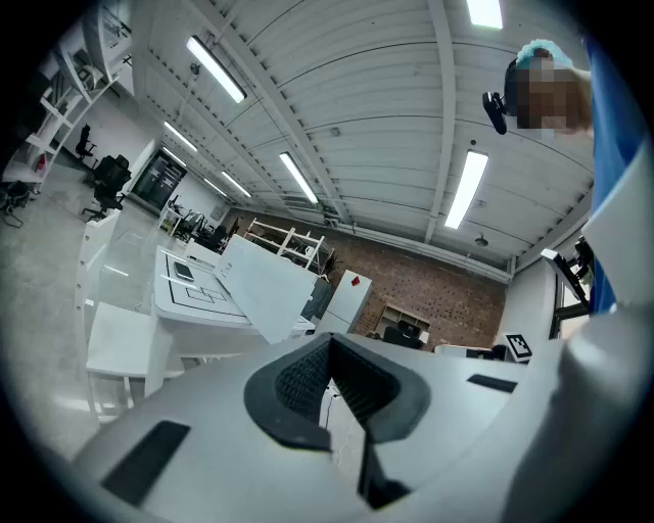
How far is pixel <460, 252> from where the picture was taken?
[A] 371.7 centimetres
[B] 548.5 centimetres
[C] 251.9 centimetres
[C]
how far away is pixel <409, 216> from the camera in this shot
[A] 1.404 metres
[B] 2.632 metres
[B]
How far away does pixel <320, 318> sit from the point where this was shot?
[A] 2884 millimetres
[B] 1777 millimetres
[A]
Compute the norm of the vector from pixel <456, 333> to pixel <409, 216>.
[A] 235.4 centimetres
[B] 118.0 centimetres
[A]
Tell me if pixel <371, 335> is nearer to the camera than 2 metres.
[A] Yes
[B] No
[B]
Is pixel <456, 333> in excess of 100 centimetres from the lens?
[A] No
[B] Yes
[B]
